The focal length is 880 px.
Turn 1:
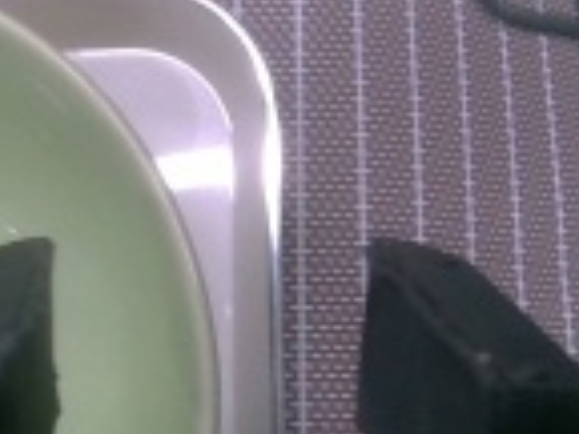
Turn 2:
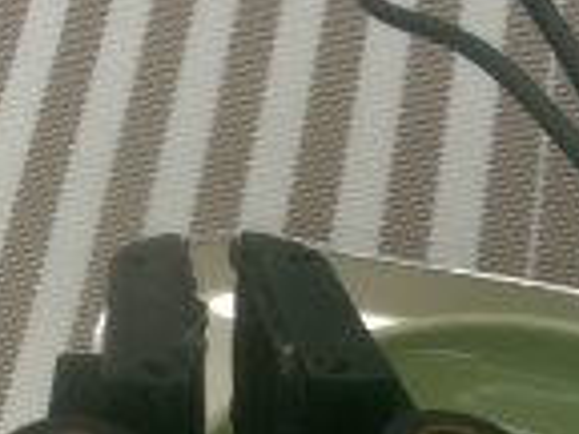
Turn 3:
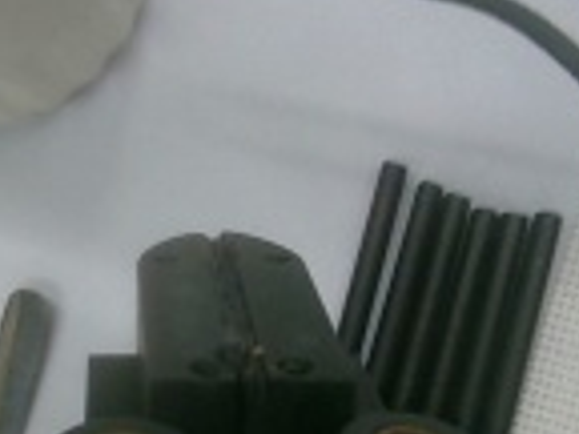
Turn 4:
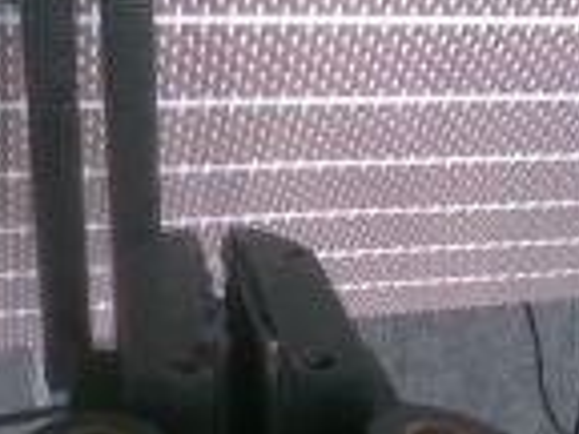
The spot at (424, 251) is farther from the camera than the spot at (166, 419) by 3.7 inches.
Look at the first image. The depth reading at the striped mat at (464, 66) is 8.0 inches.
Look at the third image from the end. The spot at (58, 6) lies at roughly 9.1 inches from the camera.
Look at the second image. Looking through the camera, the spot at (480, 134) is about 8.8 inches away.
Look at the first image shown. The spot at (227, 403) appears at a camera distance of 6.7 inches.
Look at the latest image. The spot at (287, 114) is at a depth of 5.3 inches.
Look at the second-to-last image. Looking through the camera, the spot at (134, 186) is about 6.4 inches away.
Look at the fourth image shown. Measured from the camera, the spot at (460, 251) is 6.9 inches away.
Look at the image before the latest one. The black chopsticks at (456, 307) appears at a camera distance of 6.0 inches.
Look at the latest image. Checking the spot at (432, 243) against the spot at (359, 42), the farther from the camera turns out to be the spot at (432, 243).
